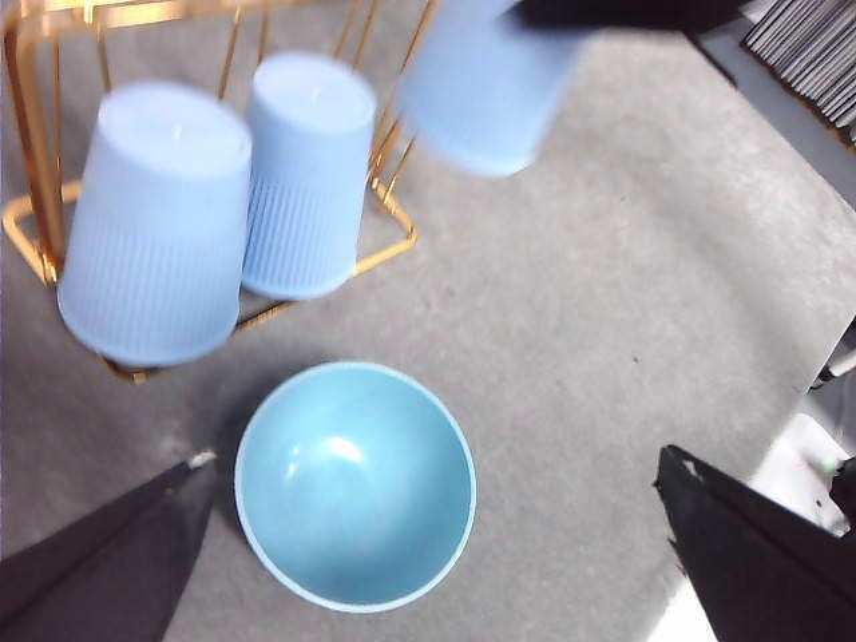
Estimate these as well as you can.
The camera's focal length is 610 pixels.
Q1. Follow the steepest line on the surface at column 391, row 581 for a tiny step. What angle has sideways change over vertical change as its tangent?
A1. 27°

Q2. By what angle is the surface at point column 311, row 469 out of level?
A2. 11°

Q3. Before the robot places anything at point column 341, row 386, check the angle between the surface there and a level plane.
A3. 69°

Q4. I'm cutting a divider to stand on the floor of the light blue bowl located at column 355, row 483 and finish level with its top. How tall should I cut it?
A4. 4.8 centimeters

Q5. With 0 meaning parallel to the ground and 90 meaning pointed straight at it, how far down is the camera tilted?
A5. 52°

